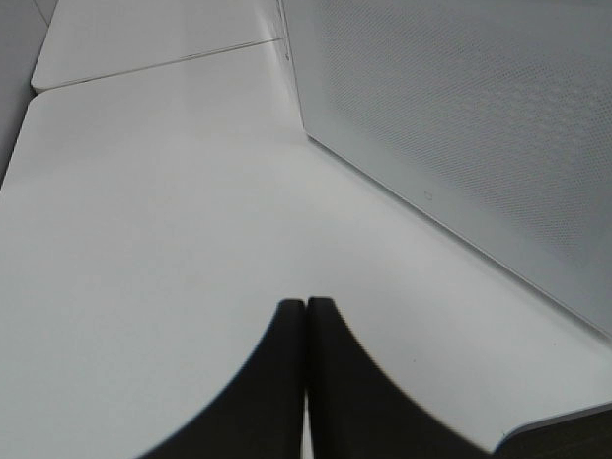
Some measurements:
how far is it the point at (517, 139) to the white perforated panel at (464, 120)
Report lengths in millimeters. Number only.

40

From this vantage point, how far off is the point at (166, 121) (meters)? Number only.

0.589

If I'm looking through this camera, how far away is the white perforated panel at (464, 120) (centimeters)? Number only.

32.4

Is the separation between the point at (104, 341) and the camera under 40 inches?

Yes

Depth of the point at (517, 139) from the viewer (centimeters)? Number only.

29.8

